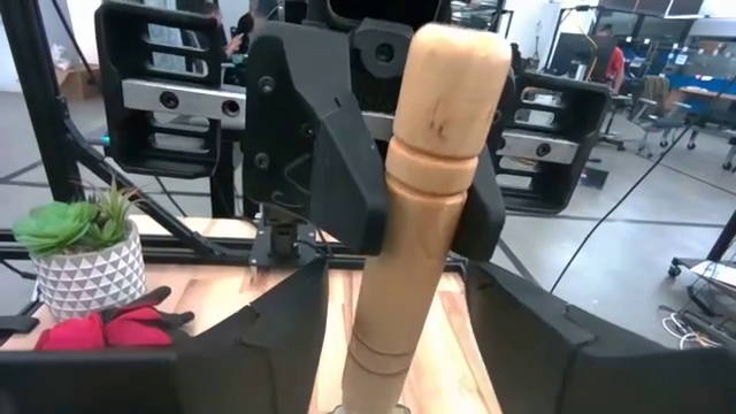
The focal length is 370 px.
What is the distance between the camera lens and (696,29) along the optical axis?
503.2cm

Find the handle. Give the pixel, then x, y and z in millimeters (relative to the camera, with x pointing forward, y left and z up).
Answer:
(431, 173), at (70, -13, 7)

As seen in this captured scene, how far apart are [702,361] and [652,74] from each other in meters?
6.946

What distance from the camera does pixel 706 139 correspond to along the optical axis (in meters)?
5.988

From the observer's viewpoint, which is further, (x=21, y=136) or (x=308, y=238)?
(x=21, y=136)

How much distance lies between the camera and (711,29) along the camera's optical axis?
4988 mm

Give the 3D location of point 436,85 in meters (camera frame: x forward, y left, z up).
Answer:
(0.063, -0.012, 0.021)

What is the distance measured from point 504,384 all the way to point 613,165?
219.92 inches

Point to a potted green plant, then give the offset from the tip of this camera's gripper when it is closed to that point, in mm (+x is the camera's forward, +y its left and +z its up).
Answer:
(85, 248), offset (404, 399, -37)

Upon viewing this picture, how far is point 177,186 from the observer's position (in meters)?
2.860

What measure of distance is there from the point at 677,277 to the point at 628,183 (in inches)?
78.84

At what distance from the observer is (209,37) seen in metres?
0.127

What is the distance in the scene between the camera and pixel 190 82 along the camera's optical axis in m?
0.133

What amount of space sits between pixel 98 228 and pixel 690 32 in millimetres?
7065

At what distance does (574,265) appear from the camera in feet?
8.256

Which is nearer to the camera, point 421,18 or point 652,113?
point 421,18

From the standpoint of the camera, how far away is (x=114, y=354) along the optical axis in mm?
34

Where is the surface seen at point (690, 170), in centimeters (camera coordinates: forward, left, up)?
(488.5, -433.1, 50.7)

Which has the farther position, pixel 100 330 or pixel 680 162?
pixel 680 162
